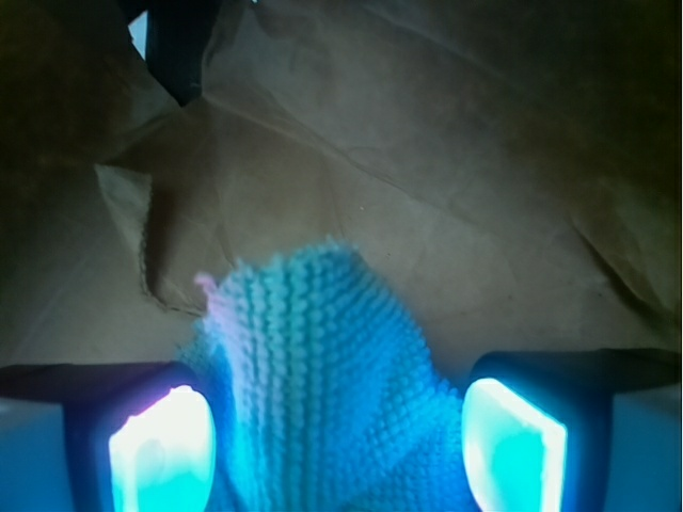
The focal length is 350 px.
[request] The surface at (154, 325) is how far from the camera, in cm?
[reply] From the viewpoint of this photo, the surface at (154, 325) is 9.0 centimetres away.
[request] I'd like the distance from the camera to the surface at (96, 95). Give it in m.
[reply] From where the picture was taken, the surface at (96, 95) is about 0.094 metres away.
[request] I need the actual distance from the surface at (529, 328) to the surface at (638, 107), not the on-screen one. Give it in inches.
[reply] The vector from the surface at (529, 328) to the surface at (638, 107) has a length of 2.0 inches.
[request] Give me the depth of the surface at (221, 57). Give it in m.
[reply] The distance from the camera to the surface at (221, 57) is 0.093 metres.
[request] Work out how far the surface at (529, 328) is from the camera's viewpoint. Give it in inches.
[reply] The distance between the lens and the surface at (529, 328) is 3.2 inches.
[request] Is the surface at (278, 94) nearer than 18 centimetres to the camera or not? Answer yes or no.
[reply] yes
